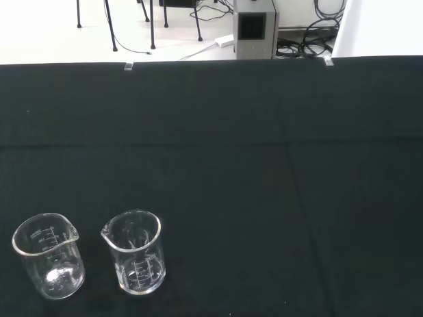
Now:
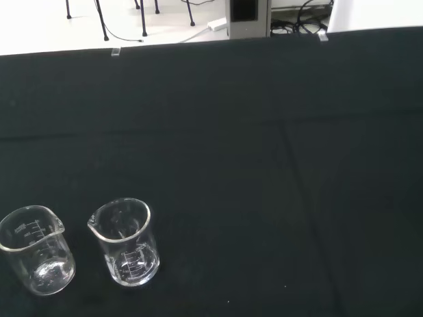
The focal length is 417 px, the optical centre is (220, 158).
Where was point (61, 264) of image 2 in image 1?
[72, 270]
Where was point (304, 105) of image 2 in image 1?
[308, 128]
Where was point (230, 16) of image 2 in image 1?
[237, 33]
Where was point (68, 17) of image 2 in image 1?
[78, 26]
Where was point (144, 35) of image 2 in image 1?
[153, 47]
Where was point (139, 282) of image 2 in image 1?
[146, 291]
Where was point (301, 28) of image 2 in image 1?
[306, 48]
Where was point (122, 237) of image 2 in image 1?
[132, 247]
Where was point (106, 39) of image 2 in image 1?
[115, 50]
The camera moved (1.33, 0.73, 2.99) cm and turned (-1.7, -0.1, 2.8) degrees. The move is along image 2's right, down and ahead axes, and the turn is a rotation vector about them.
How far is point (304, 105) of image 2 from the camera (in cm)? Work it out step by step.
Match in image 1: (308, 128)
Lens distortion: small
With the camera's turn undone = (308, 128) rotated by (1.7, 0.1, -2.8) degrees = (307, 111)
Shift in y = 111 - 105 = 6 px, too small to triangulate
Depth by eye: about 80.9 cm
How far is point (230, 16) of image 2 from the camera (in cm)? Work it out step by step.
Match in image 1: (237, 33)
Lens distortion: small
With the camera's turn undone = (237, 33) rotated by (1.7, 0.1, -2.8) degrees = (231, 19)
Shift in y = 19 - 16 = 3 px, too small to triangulate
Depth by eye: about 226.4 cm
